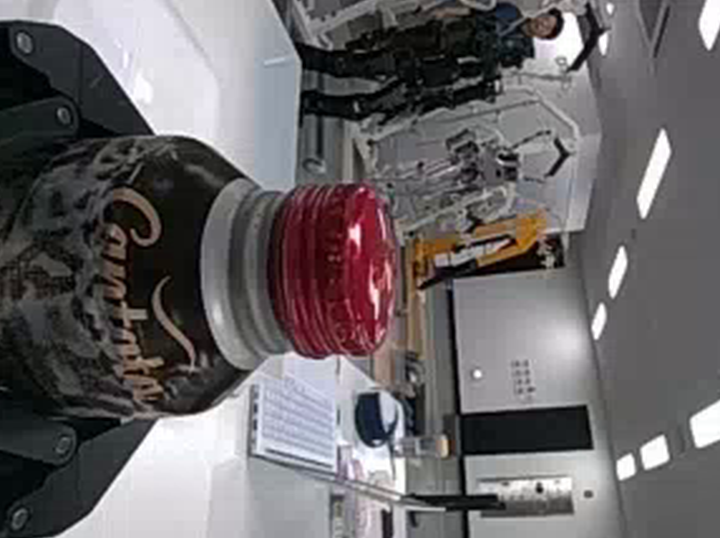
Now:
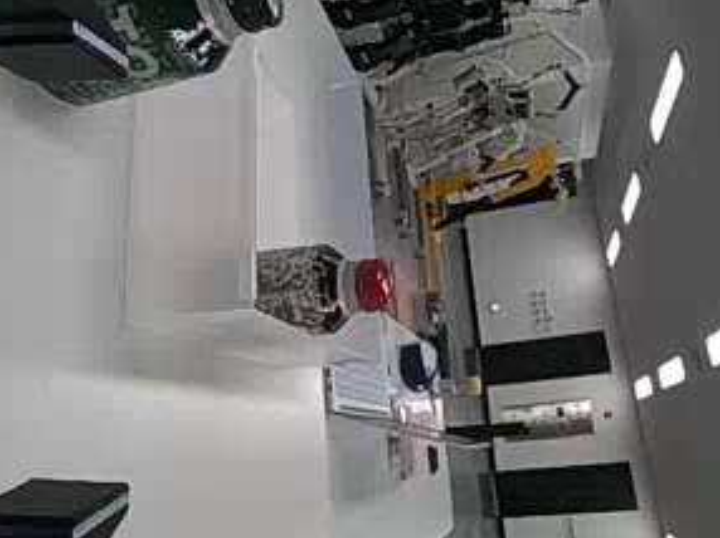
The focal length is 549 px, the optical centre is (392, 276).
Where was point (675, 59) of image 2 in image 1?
[663, 137]
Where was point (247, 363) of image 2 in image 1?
hidden
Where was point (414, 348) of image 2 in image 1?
[372, 397]
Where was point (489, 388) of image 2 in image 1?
[467, 458]
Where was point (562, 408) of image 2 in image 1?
[541, 484]
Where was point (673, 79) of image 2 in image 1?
[661, 154]
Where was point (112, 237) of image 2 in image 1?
out of view
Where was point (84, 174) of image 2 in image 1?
out of view
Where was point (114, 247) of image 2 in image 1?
out of view
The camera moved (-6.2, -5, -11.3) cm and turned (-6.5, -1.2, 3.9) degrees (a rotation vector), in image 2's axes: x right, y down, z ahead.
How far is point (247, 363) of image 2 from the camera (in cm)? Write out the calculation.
Same point in image 1: hidden, so can't triangulate
Estimated depth ≈ 46.9 cm
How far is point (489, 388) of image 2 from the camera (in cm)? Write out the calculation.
Same point in image 1: (467, 458)
Lens distortion: small
Corrected for the turn = (467, 458) rotated by (6.5, 1.2, -3.9) degrees = (486, 386)
Disparity in x = 486 - 489 = -3 px, too small to triangulate
Estimated depth ≈ 808.7 cm
